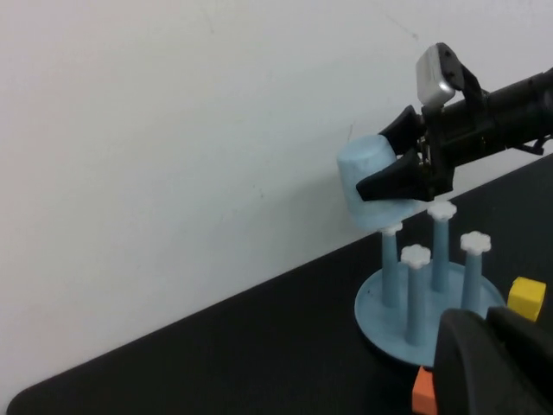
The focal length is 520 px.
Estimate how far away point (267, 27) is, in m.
0.585
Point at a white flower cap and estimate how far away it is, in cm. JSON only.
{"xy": [416, 255], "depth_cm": 59.8}
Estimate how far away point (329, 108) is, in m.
0.680
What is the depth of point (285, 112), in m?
0.649
